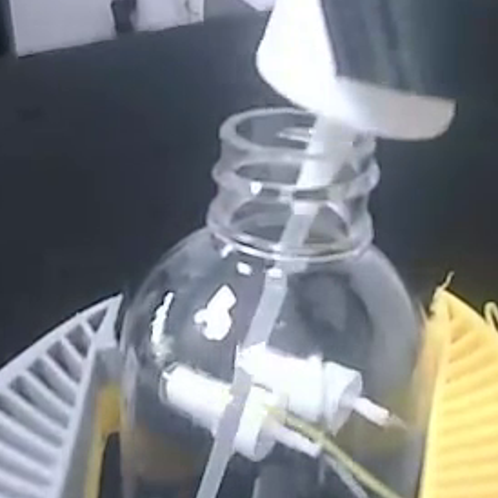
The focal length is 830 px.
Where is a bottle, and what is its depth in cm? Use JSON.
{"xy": [278, 295], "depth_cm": 10.3}
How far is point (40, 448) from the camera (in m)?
0.094
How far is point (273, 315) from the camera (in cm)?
10.2
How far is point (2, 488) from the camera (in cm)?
8.8
